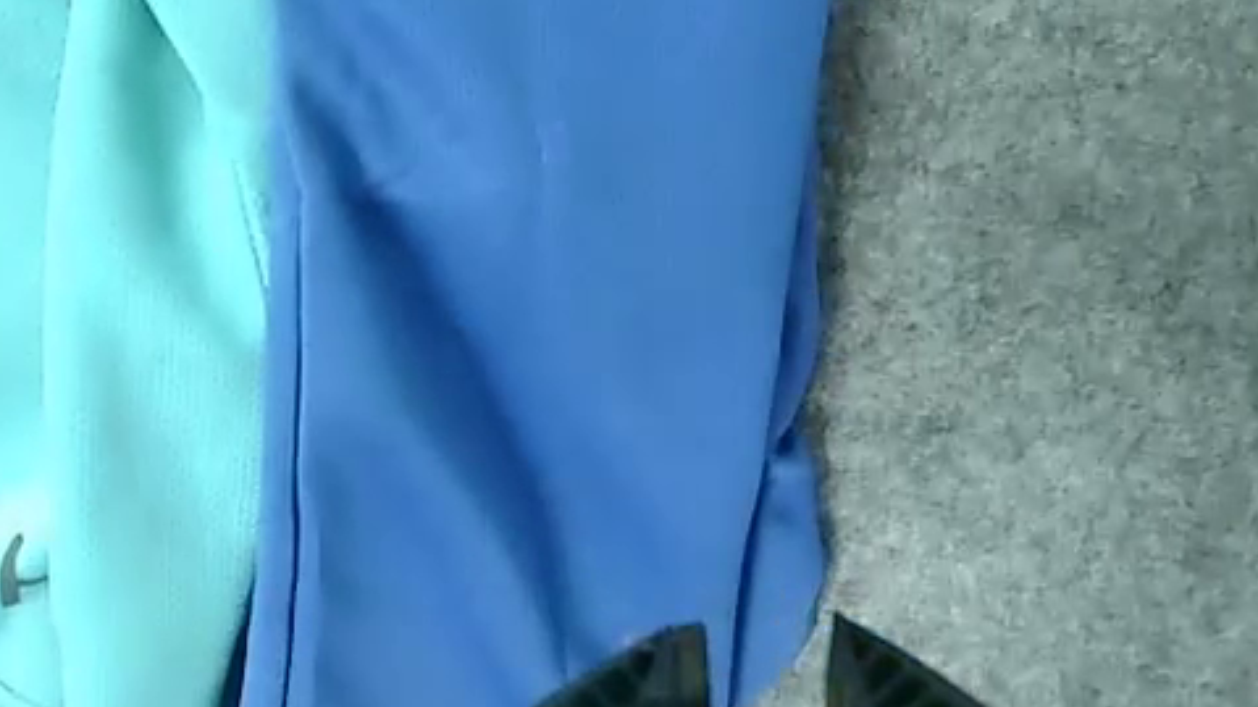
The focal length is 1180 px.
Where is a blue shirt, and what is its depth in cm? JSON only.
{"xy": [544, 300], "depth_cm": 18.3}
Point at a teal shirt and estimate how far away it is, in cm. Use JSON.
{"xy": [106, 3], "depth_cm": 16.1}
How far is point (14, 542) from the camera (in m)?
0.183
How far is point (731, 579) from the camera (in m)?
0.216
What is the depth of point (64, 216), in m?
0.162
